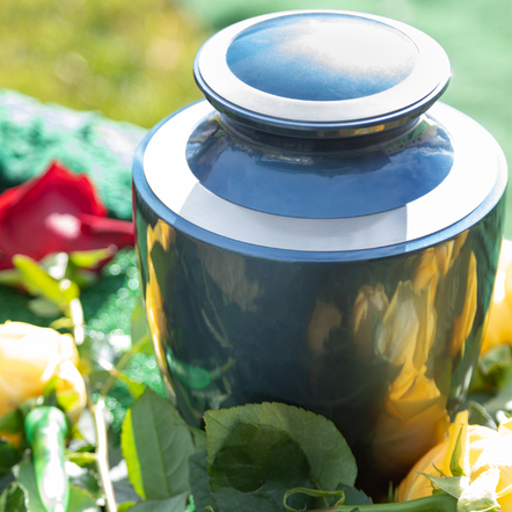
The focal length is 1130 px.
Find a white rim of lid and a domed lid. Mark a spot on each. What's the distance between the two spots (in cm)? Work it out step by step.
White rim of lid: at (326, 110), depth ≈ 46.0 cm
Domed lid: at (322, 71), depth ≈ 47.9 cm
Offset in the image plane ≈ 2.0 cm
Depth offset = 47.9 - 46.0 = 1.9 cm
Distance = sqrt(offset in the image plane^2 + depth offset^2) = sqrt(2.0^2 + 1.9^2) = 2.8 cm
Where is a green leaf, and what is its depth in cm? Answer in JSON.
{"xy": [300, 430], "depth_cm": 48.9}
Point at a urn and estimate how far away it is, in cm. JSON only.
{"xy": [320, 229], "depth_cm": 46.5}
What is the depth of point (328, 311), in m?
0.470
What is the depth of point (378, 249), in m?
0.457
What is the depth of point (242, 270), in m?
0.468
